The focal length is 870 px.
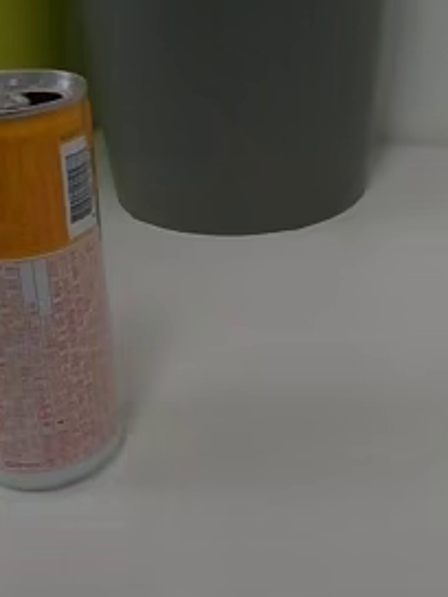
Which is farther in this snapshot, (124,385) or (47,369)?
(124,385)

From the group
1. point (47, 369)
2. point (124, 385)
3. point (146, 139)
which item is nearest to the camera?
point (47, 369)

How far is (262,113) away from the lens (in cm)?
44.4

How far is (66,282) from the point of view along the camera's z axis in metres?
0.27

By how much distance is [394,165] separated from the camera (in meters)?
0.58

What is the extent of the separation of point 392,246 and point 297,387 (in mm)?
142

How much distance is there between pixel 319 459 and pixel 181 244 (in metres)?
0.19

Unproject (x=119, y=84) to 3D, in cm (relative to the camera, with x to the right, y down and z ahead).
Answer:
(-5.7, -11.7, 46.2)

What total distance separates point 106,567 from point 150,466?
0.05 m

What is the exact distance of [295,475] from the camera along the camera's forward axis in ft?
1.01

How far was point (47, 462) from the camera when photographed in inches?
11.50

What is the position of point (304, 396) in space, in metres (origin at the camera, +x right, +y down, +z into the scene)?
(0.032, 0.037, 0.351)

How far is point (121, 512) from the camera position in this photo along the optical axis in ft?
0.97

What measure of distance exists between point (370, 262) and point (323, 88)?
3.70 inches

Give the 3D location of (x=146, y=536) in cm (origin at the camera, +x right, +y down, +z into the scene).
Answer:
(-2.5, 7.4, 28.7)

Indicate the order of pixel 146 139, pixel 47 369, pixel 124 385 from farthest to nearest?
pixel 146 139 > pixel 124 385 > pixel 47 369

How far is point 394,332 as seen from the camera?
389 mm

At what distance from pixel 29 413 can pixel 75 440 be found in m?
0.02

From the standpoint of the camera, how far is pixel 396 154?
0.60 meters

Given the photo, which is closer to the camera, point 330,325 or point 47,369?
point 47,369

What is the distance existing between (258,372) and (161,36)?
0.589ft

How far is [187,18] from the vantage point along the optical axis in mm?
417
